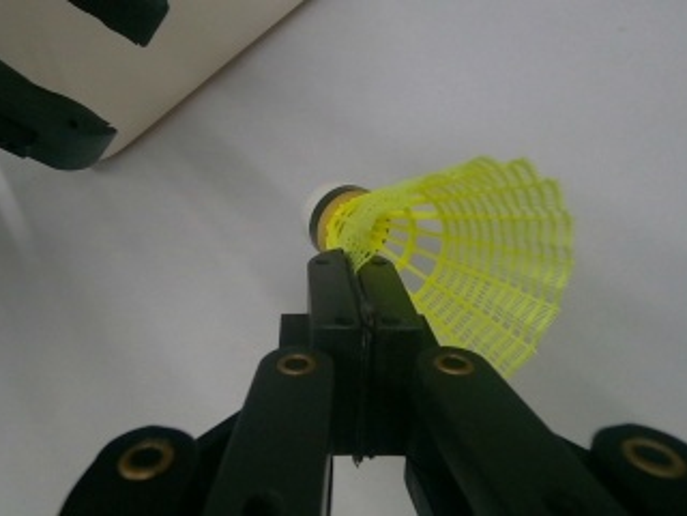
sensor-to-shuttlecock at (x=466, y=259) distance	0.164 m
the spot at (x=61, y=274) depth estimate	0.253 m
